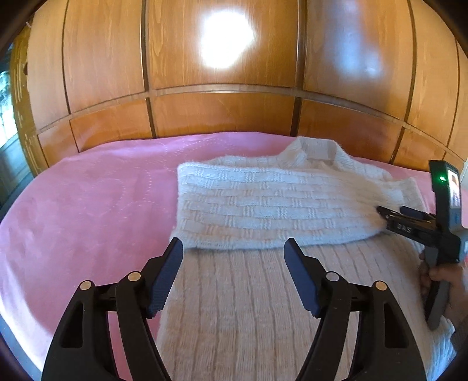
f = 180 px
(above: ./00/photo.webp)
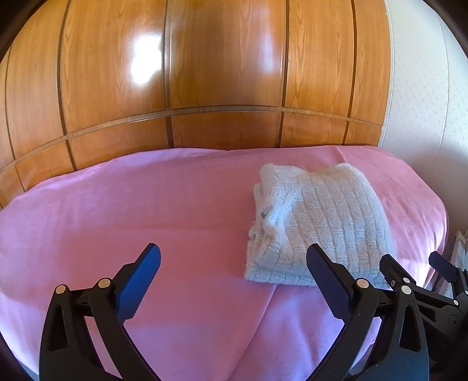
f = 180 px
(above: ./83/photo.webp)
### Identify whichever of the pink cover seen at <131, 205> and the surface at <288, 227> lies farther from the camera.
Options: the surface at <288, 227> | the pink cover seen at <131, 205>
the pink cover seen at <131, 205>

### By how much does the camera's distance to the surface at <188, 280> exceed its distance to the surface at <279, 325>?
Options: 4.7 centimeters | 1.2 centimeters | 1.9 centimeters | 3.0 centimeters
4.7 centimeters

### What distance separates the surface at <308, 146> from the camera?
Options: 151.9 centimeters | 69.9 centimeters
69.9 centimeters

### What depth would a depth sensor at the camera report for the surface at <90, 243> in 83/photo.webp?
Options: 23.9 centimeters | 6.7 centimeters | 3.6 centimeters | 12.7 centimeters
23.9 centimeters

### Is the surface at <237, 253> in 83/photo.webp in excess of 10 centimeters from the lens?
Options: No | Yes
Yes

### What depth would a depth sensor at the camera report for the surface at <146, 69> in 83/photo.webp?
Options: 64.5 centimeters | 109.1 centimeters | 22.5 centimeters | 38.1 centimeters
38.1 centimeters

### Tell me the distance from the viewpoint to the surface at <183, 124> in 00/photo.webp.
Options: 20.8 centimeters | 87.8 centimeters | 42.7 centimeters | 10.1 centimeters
42.7 centimeters

